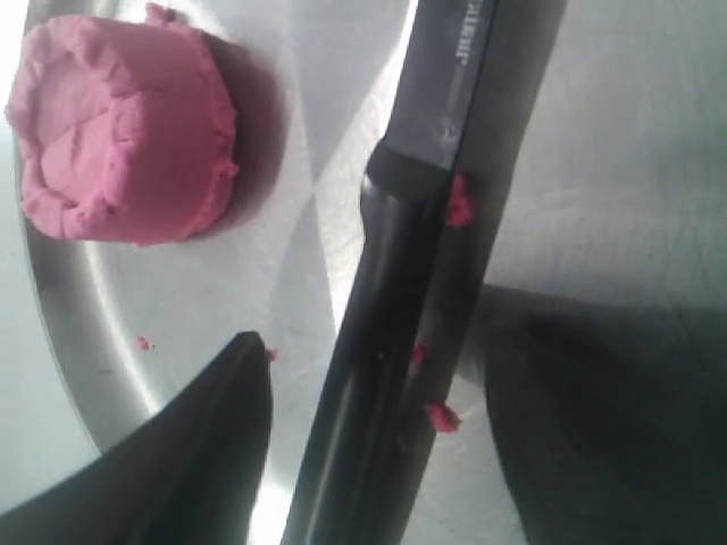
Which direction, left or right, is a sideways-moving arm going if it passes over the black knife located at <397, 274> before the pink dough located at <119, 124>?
Left
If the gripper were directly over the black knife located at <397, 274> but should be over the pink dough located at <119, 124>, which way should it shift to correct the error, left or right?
Left
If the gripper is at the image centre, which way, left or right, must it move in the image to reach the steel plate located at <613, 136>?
Right
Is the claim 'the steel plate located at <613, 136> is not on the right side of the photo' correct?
No
